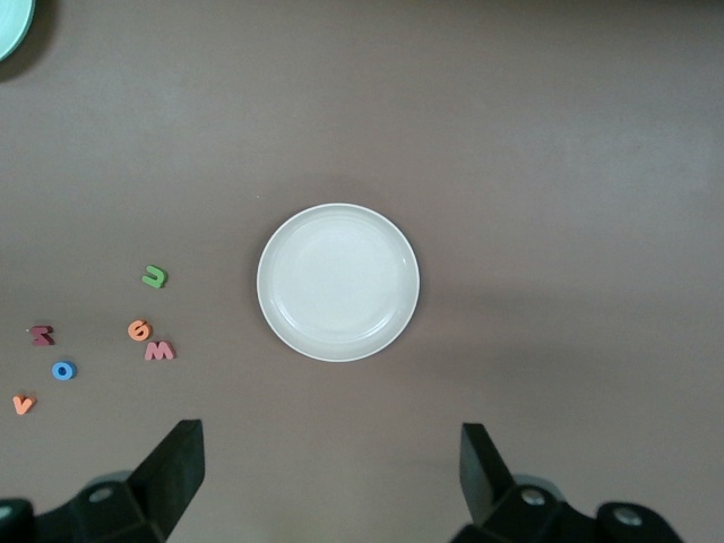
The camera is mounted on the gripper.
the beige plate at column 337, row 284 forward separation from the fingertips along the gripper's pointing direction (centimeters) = 39.4
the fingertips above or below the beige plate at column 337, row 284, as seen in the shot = below
